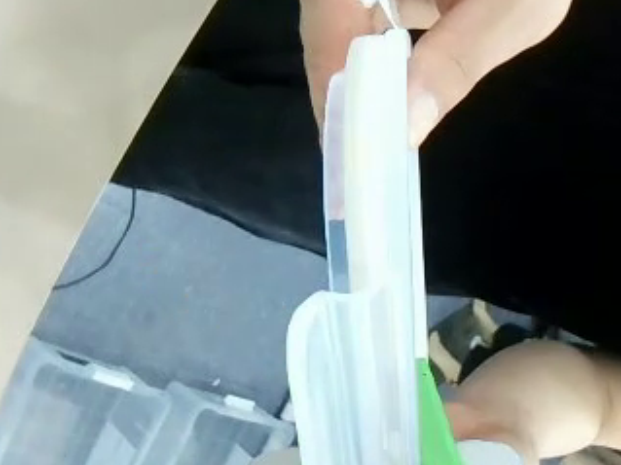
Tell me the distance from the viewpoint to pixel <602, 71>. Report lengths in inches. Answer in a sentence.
The distance from the camera to pixel <602, 71> is 17.2 inches.
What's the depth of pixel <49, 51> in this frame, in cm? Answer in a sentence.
Seen from the camera, pixel <49, 51> lies at a depth of 47.8 centimeters.
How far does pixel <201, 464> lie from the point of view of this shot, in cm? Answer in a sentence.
The z-distance from the camera to pixel <201, 464> is 185.9 centimeters.
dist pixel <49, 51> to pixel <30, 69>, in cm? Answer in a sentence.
The 3D distance between pixel <49, 51> and pixel <30, 69> comes to 1.9 centimeters.
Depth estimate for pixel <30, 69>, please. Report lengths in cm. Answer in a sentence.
The camera is separated from pixel <30, 69> by 47.3 centimeters.
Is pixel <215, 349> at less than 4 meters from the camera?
yes
